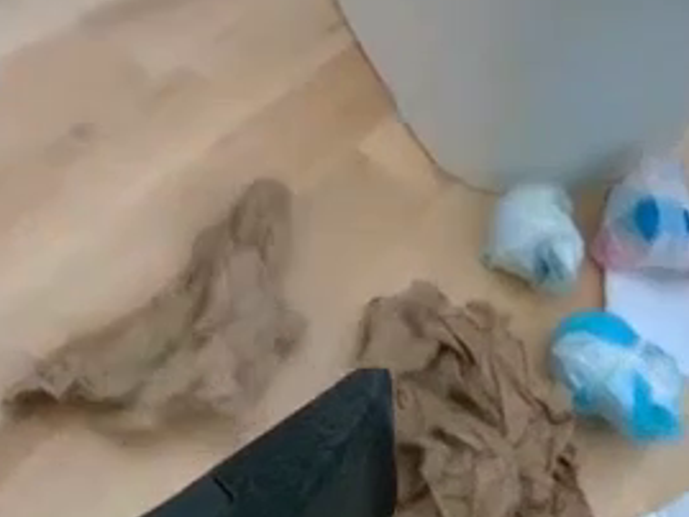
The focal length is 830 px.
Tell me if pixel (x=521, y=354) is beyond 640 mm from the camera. No
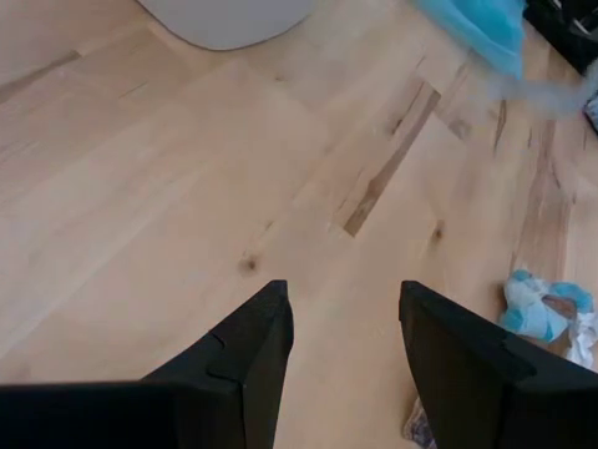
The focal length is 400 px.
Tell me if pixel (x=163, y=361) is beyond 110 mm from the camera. Yes
